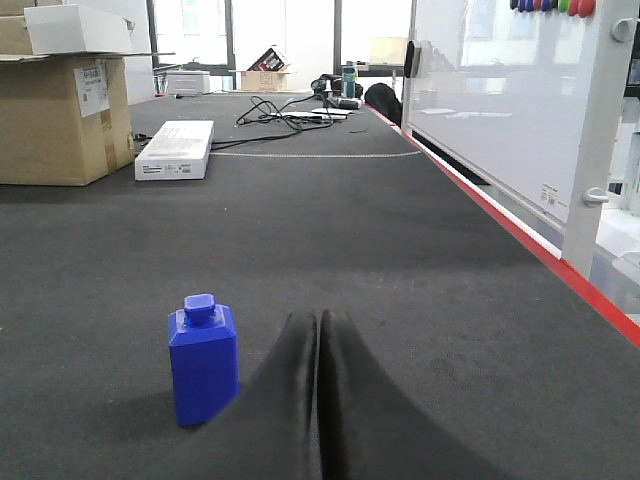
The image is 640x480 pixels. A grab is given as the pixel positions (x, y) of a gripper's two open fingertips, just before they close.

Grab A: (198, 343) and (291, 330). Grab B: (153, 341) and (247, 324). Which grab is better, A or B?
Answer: B

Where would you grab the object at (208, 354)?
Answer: [[153, 345], [249, 331]]

